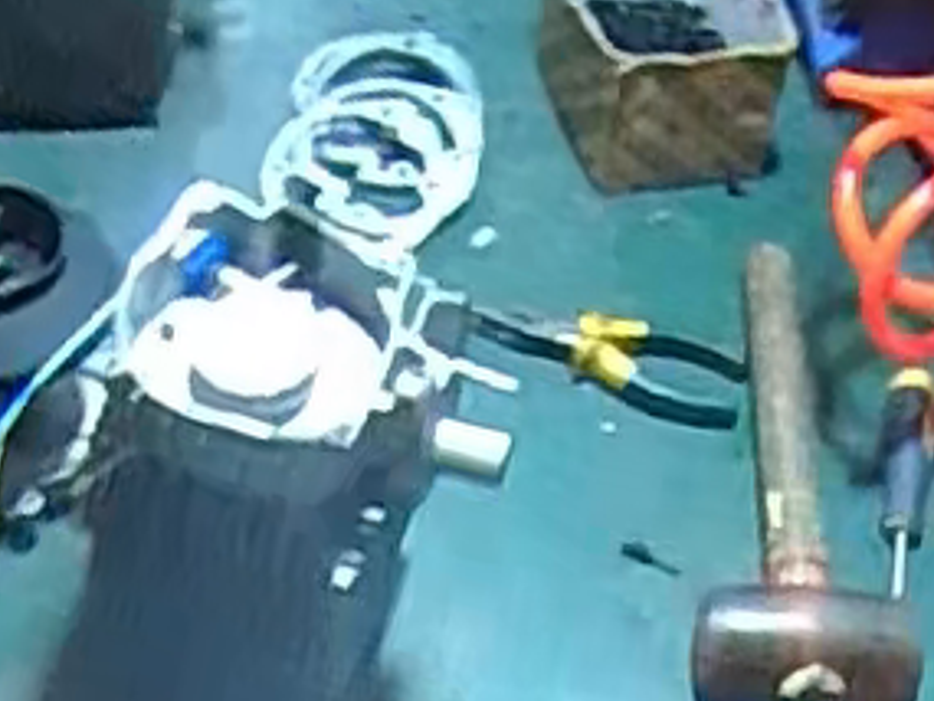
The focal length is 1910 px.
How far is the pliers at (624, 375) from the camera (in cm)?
99.9
